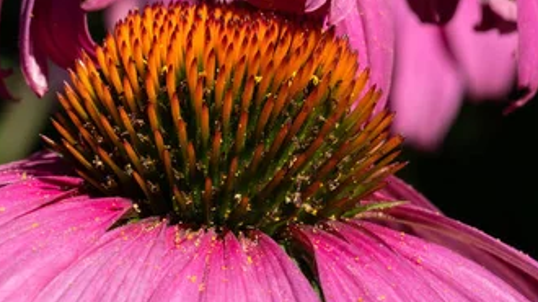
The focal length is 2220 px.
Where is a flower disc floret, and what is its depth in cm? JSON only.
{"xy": [227, 118], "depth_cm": 23.1}
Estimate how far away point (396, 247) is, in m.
0.228
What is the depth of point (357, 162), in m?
0.236
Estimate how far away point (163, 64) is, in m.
0.233
